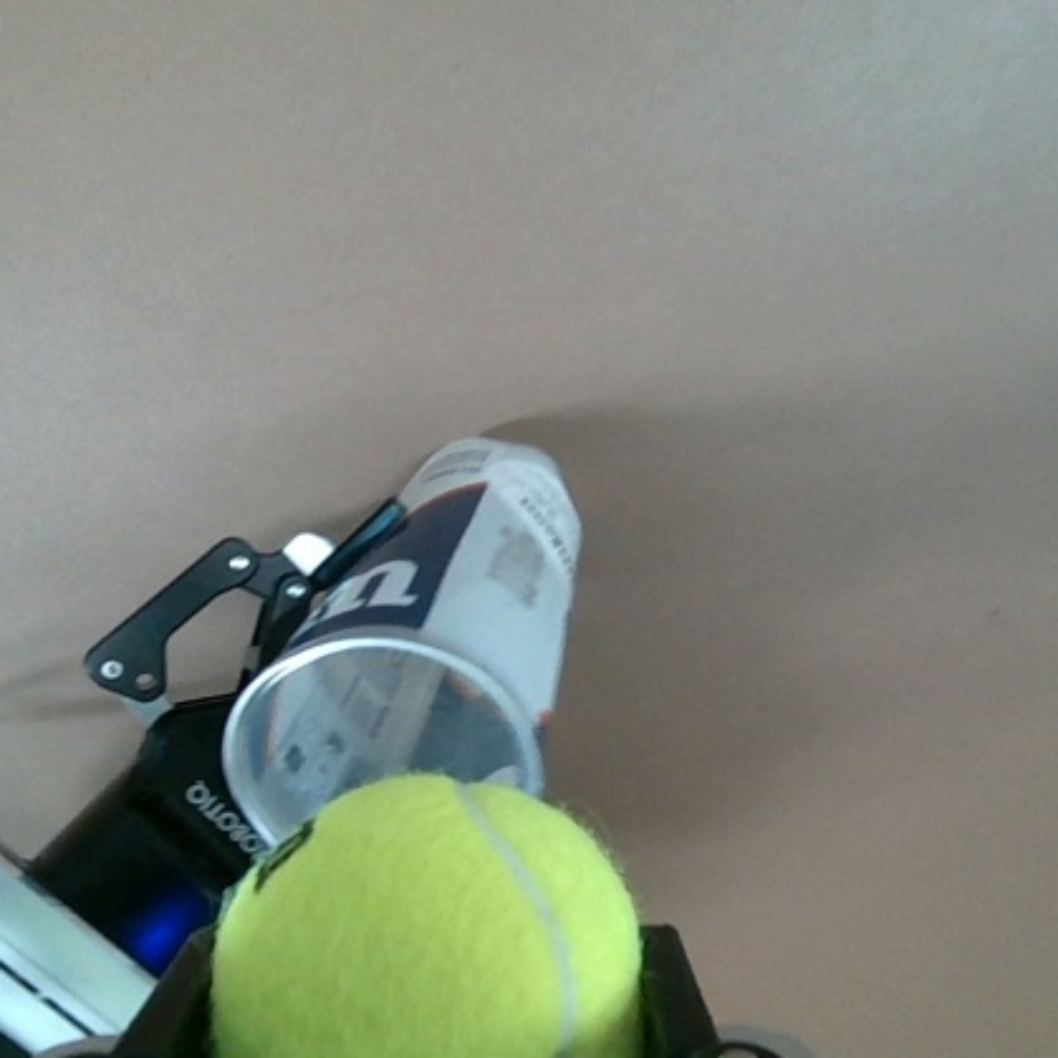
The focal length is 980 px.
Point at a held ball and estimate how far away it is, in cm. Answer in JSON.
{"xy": [425, 991], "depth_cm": 11.4}
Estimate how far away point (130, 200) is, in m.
0.40
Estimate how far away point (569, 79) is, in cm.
35.8
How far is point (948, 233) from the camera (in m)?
0.36
